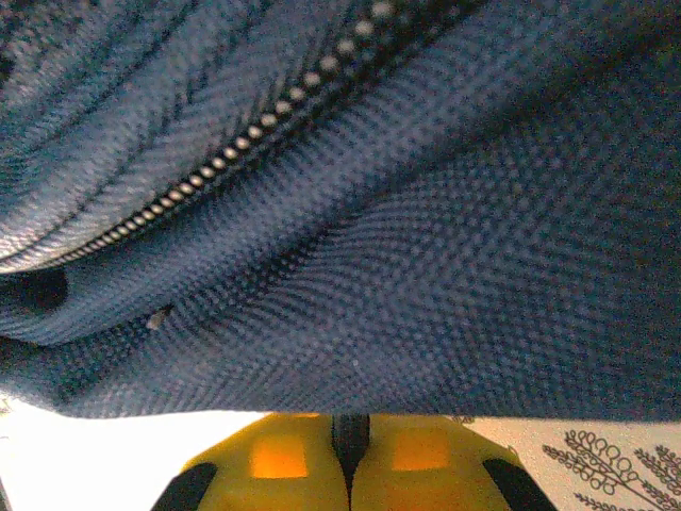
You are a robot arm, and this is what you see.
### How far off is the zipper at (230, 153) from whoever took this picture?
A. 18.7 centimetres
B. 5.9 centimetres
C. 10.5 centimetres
B

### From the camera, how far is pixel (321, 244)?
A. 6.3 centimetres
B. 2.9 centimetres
A

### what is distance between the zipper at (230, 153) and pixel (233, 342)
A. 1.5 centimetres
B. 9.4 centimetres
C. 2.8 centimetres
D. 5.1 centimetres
C

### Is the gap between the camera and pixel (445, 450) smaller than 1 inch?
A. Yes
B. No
B

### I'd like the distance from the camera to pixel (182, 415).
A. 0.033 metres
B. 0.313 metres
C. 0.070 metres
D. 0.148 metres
D

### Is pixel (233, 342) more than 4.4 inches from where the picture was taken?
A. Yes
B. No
B

